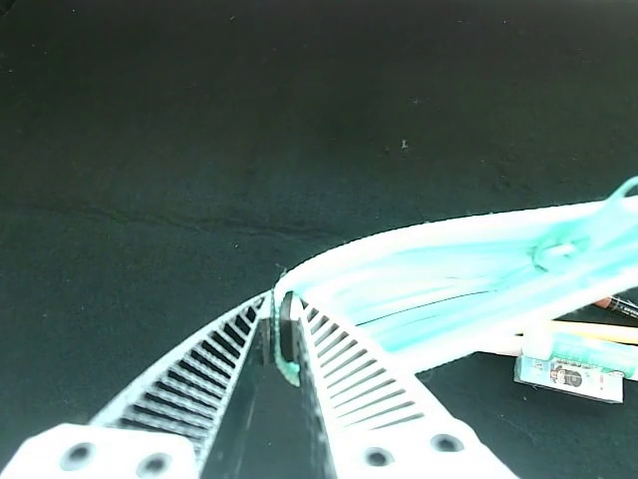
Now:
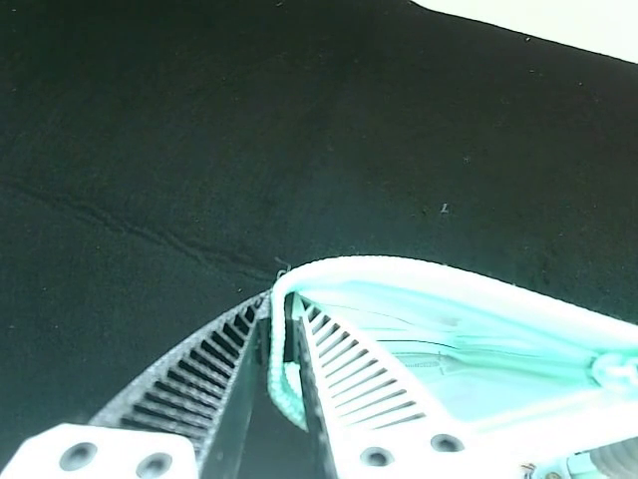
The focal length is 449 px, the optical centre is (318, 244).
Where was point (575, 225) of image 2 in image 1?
[523, 133]
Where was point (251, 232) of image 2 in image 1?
[239, 198]
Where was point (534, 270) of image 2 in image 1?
[494, 177]
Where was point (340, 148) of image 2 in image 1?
[305, 116]
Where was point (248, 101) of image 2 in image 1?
[220, 96]
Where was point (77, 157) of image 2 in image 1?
[81, 170]
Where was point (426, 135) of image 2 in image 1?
[377, 90]
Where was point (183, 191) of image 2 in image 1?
[175, 178]
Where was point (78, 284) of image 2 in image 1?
[96, 271]
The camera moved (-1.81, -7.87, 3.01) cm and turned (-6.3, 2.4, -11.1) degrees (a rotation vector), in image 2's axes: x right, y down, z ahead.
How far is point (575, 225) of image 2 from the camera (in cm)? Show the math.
Match in image 1: (523, 133)
Lens distortion: small
With the camera's turn undone = (523, 133) rotated by (6.3, -2.4, 11.1) degrees = (529, 123)
Disparity in y = 123 - 225 = -102 px
Pixels from centre = 123 - 244 = -121 px
Depth = (focal length · move down - pixels from centre · move ahead) / disparity = (449 · (-7.87) - (-121) · 3.01) / (-102) = (-3533.63 - (-364.21)) / (-102) = -3169.42 / (-102) = 31.1 cm
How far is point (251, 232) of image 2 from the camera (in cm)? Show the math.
Match in image 1: (239, 198)
Lens distortion: small
With the camera's turn undone = (239, 198) rotated by (6.3, -2.4, 11.1) degrees = (233, 130)
Disparity in y = 130 - 232 = -102 px
Pixels from centre = 130 - 244 = -114 px
Depth = (focal length · move down - pixels from centre · move ahead) / disparity = (449 · (-7.87) - (-114) · 3.01) / (-102) = (-3533.63 - (-343.14)) / (-102) = -3190.49 / (-102) = 31.3 cm
